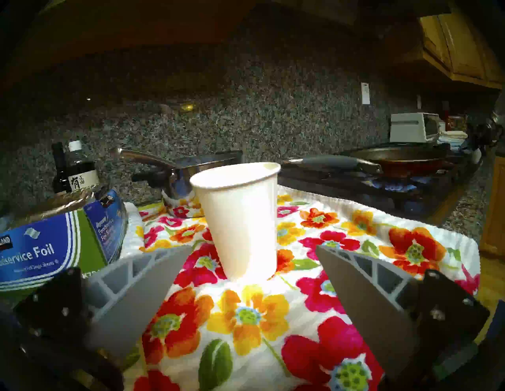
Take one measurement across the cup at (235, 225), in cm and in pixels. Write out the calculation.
Physical size ≈ 12.1 cm
Edge pixels: (235, 164), (235, 280)
Size in the image = 280 - 164 = 116 px
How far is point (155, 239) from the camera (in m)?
0.291
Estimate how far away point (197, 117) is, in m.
0.581
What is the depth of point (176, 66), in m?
0.518
